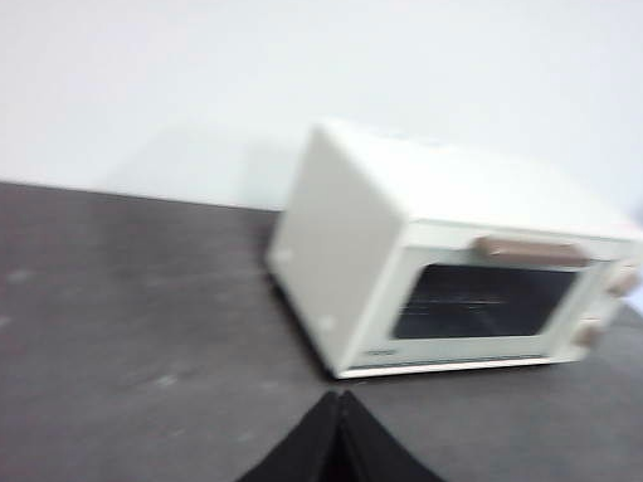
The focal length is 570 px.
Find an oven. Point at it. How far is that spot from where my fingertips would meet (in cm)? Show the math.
Where the fingertips would meet: pixel (342, 432), depth ≈ 12.3 cm
Oven: pixel (453, 262), depth ≈ 49.8 cm
Forward = object depth - fingertip depth = 49.8 - 12.3 = 37.5 cm
Right of the fingertips ≈ 10.0 cm
Down from the fingertips ≈ -5.8 cm
Distance = √(forward² + right² + down²) = √(37.5² + 10.0² + (-5.8)²) = 39.2 cm
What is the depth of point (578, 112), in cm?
94.5
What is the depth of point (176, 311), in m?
0.558
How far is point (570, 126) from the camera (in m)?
0.958
